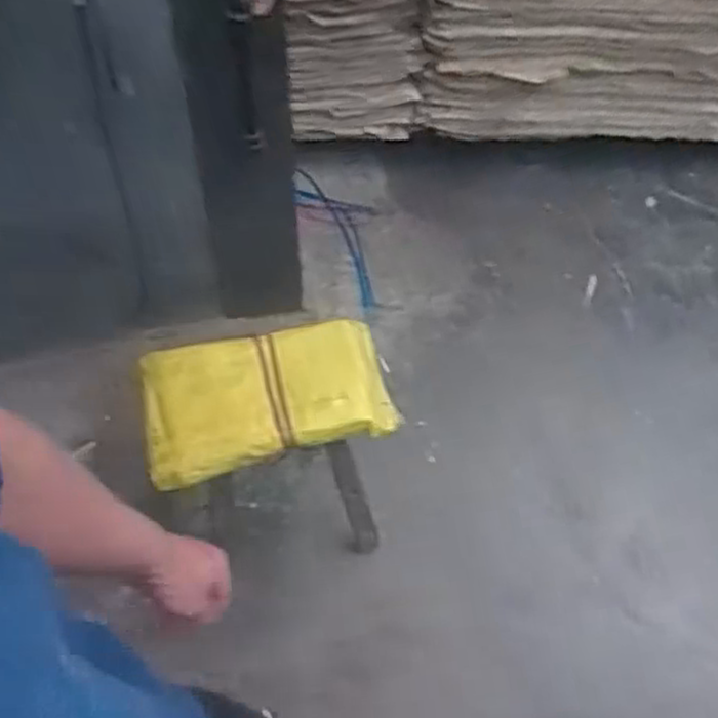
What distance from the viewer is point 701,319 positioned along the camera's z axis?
1.915m

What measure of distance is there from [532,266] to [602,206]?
0.893ft

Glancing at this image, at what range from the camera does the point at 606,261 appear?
2.021m

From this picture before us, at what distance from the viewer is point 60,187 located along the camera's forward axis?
1414 mm

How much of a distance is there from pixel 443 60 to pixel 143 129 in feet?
2.849

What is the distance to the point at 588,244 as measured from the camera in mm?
2049

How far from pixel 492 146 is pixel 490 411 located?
0.812 metres

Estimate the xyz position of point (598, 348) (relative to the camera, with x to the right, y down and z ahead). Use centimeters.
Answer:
(58.2, -2.6, 190.3)

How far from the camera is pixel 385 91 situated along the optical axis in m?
1.972

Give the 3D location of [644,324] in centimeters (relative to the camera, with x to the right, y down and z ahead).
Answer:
(70.0, -8.4, 192.1)

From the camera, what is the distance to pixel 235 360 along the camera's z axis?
1276mm

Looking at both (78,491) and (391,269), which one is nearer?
(78,491)

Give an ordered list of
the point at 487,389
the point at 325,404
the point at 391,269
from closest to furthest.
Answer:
1. the point at 325,404
2. the point at 487,389
3. the point at 391,269

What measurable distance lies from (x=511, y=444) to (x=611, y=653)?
0.463m

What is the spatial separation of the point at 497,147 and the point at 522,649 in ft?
4.354

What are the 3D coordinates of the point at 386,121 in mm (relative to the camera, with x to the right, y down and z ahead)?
(71, -619, 2046)

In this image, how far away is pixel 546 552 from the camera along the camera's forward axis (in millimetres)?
1492

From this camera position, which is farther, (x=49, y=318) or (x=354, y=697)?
(x=49, y=318)

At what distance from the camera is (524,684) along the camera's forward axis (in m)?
1.326

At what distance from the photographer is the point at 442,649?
4.502 feet

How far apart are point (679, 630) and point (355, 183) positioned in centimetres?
135.9

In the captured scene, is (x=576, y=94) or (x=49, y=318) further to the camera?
(x=576, y=94)

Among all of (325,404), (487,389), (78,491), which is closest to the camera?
(78,491)
